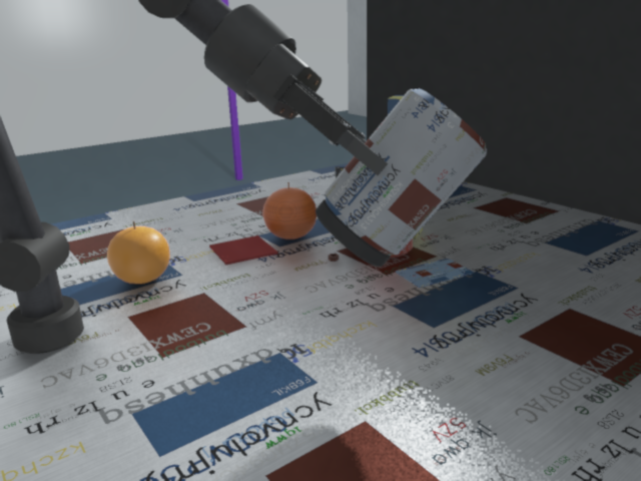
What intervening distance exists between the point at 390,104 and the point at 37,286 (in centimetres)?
49.3

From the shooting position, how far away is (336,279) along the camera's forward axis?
2.272 ft

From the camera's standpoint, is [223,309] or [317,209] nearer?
[317,209]

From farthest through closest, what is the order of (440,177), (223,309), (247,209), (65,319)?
(247,209)
(223,309)
(65,319)
(440,177)

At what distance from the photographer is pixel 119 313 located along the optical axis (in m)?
0.624

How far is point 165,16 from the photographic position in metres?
0.492

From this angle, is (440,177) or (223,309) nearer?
(440,177)

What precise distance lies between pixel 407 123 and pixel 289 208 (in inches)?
14.10

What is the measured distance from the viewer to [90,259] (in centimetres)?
77.7

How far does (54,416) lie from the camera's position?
1.505ft

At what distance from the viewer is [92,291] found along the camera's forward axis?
0.680 m

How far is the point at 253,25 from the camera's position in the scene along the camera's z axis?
471mm

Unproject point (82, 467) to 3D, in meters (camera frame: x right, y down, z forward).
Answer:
(-0.175, 0.167, 0.404)

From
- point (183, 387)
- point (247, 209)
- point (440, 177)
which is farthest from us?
point (247, 209)

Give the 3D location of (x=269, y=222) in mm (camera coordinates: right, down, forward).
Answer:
(-74, -26, 799)

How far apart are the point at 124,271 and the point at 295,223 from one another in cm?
24.6

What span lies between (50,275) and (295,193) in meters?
0.358

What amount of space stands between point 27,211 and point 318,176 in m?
0.711

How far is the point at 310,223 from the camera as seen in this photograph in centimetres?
80.6

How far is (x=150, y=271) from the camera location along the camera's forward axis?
67.1 centimetres

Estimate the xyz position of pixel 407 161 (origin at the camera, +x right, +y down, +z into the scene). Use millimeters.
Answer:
(70, -64, 446)

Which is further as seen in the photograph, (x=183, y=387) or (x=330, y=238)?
(x=330, y=238)

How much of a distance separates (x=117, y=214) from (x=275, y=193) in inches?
13.03
